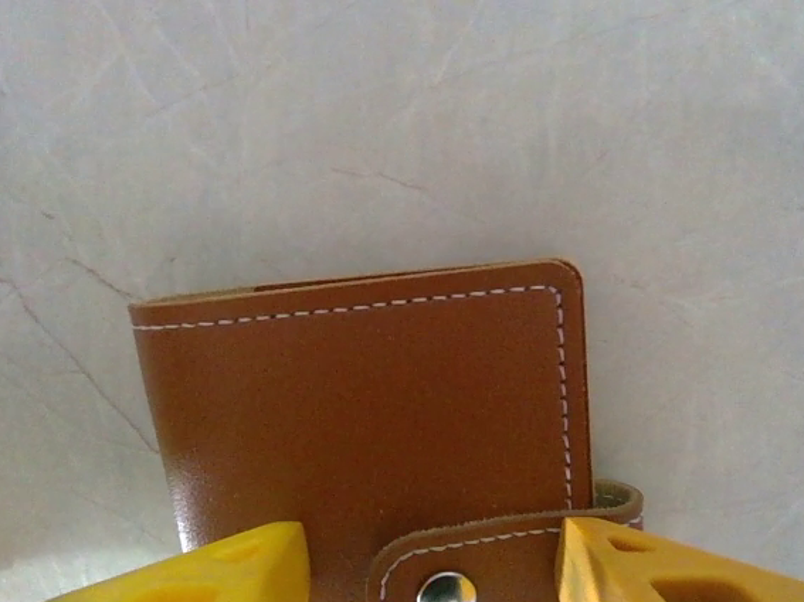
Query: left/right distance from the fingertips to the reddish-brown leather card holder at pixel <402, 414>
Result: left 0.5 cm
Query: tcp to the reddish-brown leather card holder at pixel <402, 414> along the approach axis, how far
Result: 1.0 cm
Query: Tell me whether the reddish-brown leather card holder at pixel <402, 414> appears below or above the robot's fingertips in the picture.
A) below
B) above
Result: B)
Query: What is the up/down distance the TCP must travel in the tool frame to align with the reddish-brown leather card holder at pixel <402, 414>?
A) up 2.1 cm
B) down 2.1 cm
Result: A)
